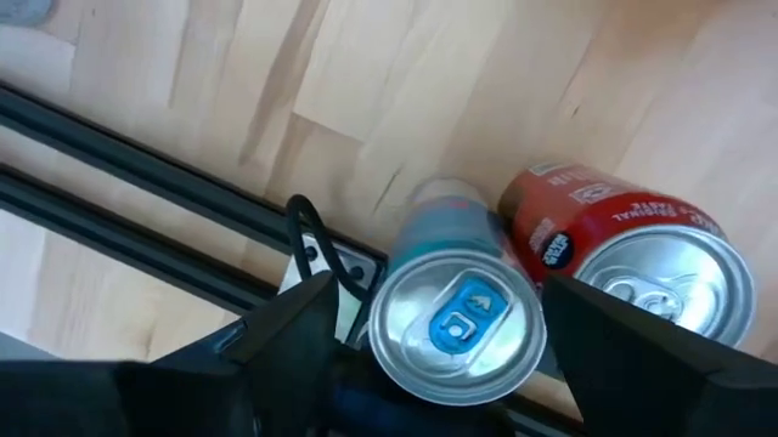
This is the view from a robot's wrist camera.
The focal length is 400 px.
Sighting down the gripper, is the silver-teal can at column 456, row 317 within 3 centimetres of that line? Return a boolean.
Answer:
true
